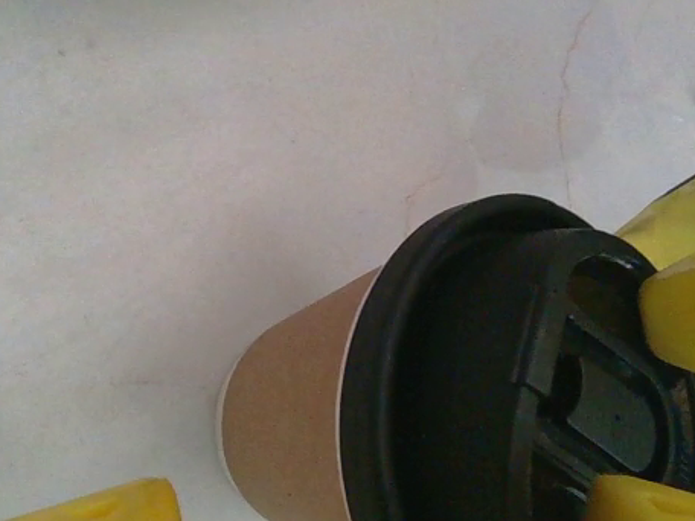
The distance between the lens and pixel 436,133 is 252 millimeters.
The distance from the camera to pixel 156,174 is 181 millimeters.
The estimated depth of pixel 422,175 from the camera is 242 millimeters.
Looking through the camera, pixel 197,363 is about 175 millimeters away.
The depth of pixel 569,386 is 98 millimeters.
The distance from the camera to pixel 427,489 is 91 millimeters.
